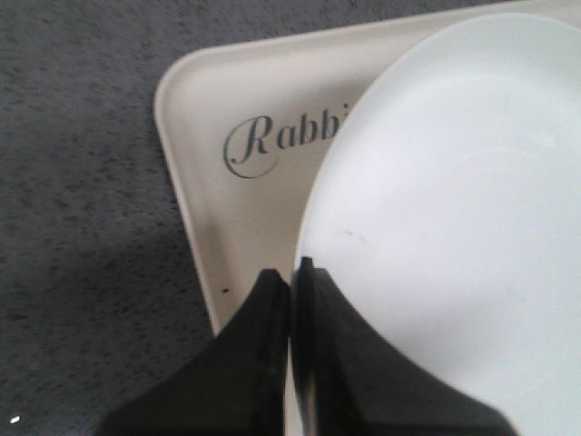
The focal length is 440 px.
For this image, determine the depth of the spot at pixel (482, 327). Give it in inches. Answer in JSON. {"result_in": 6.7}
am i right that the spot at pixel (362, 183) is further from camera than the spot at pixel (534, 407)
Answer in JSON. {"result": false}
Is distance camera to the spot at pixel (88, 55) smaller than 12 inches? Answer in JSON. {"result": true}
what depth is the spot at pixel (475, 178) at
Give it in inches. Answer in JSON. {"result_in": 6.6}
